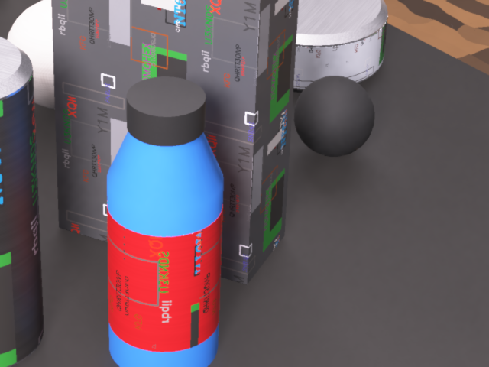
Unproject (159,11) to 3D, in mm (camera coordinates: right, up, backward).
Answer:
(-35, 70, -661)

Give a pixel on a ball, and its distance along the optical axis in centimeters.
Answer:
(334, 115), 78.1 centimeters

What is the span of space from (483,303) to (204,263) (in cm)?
14.4

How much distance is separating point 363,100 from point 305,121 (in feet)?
0.10

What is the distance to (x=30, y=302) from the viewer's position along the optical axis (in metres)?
0.65

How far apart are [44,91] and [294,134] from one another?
128 mm

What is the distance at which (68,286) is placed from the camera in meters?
0.71

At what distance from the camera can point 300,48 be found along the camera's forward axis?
2.754 feet

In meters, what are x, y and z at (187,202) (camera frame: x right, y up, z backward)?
(-0.022, -0.007, -0.616)

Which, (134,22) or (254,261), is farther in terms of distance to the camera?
(254,261)

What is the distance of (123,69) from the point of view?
685mm

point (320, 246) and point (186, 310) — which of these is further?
point (320, 246)

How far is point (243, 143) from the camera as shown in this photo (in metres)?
0.68

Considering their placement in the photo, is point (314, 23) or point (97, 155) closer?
point (97, 155)

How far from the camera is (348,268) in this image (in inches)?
28.73

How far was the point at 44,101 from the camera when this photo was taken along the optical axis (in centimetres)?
81.5

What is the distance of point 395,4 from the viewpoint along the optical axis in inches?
98.99

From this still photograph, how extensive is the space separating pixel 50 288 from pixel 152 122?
0.14 meters
